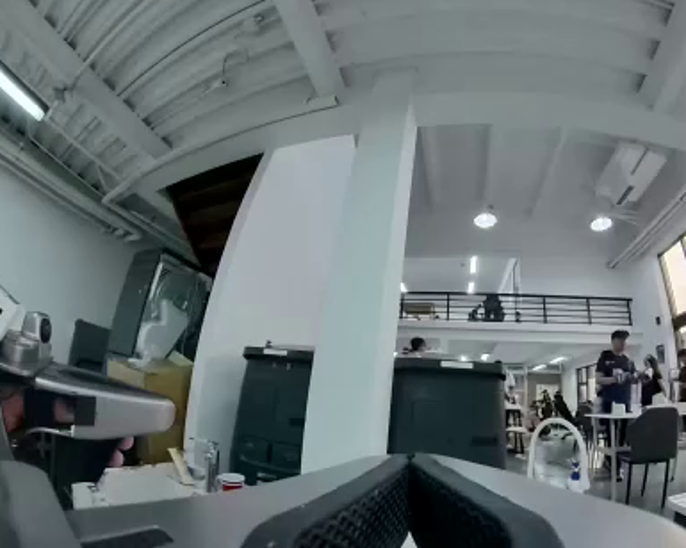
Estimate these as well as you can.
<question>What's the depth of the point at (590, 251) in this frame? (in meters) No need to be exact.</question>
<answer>5.16 m</answer>
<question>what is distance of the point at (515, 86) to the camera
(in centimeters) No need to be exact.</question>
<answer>117 cm</answer>
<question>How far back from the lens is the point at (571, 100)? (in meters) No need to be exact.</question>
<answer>1.03 m</answer>
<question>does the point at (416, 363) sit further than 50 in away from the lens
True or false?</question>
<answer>false</answer>
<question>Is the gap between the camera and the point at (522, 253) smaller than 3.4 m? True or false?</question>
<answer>false</answer>
